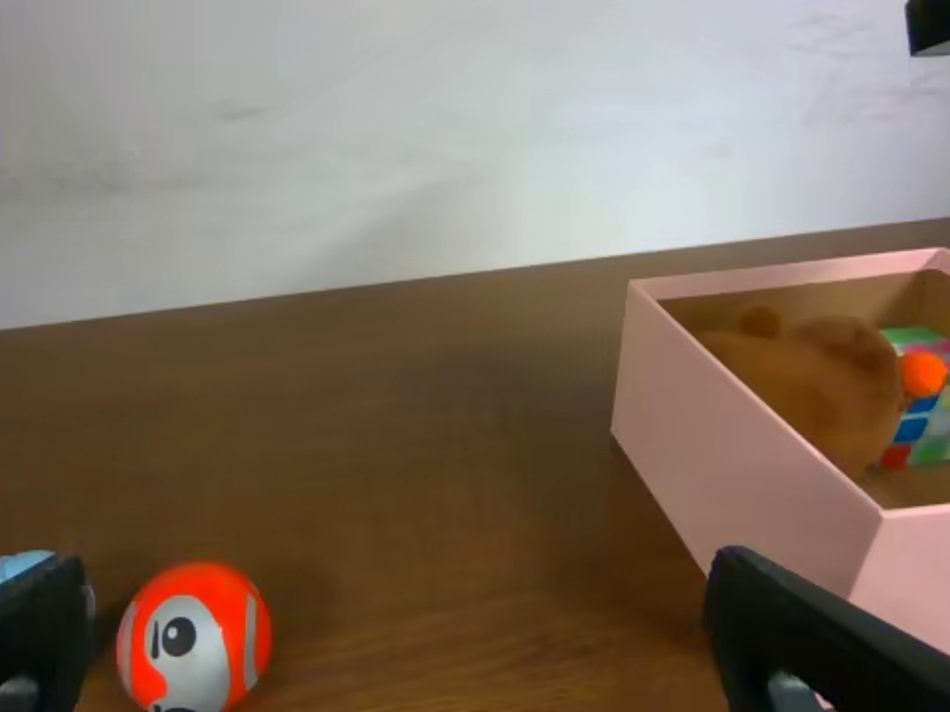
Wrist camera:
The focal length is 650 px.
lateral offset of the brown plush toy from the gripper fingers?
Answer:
19.5 cm to the right
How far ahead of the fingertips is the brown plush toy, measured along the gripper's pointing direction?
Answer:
19.8 cm
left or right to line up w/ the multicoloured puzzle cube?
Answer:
right
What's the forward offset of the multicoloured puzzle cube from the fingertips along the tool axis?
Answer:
21.3 cm
